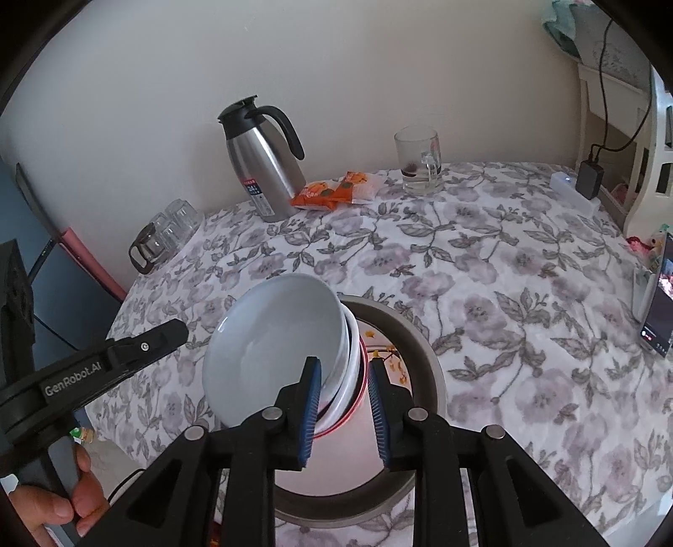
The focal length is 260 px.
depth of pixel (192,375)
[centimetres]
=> about 35.8 centimetres
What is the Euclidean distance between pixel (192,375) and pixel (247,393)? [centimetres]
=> about 28.1 centimetres
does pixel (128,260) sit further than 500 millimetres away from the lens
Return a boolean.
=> true
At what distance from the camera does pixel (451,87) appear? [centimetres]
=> about 37.2 centimetres
